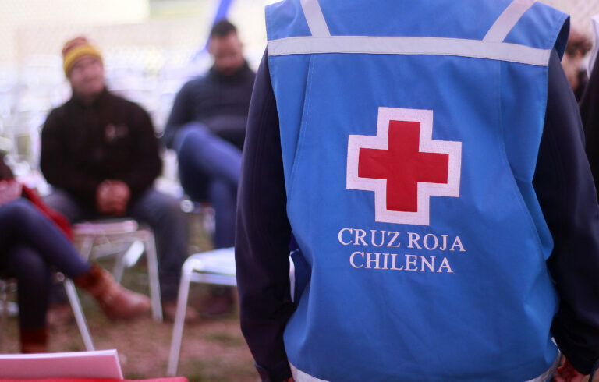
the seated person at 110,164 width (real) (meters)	0.49
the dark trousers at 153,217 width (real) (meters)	0.40
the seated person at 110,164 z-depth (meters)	3.73
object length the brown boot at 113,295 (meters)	0.26
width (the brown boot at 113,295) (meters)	0.11
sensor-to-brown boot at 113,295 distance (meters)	3.28
